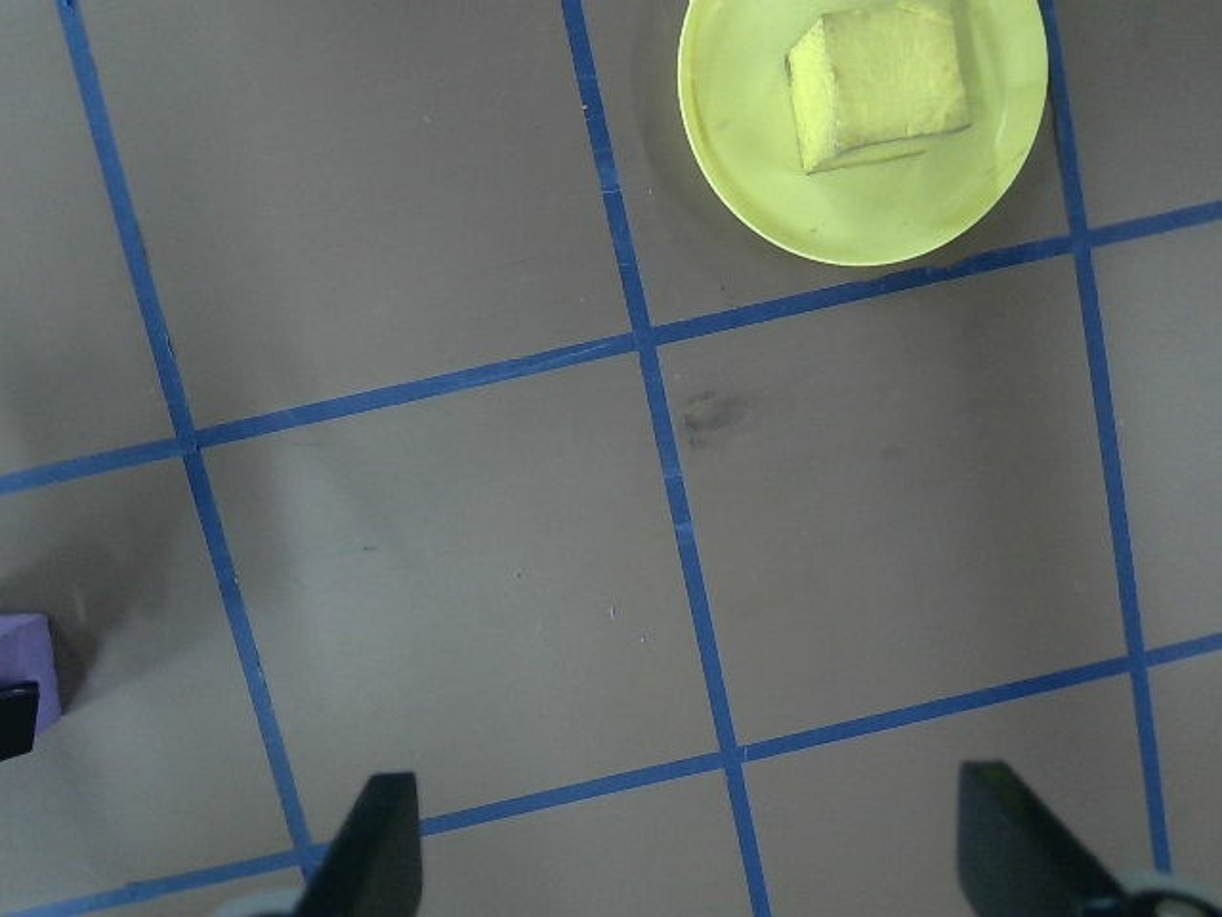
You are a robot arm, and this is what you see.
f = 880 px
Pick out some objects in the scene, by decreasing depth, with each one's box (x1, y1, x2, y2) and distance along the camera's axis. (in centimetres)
purple block: [0, 613, 61, 736], 44.9 cm
yellow plate: [678, 0, 1048, 266], 44.6 cm
yellow sponge block: [787, 0, 970, 172], 39.0 cm

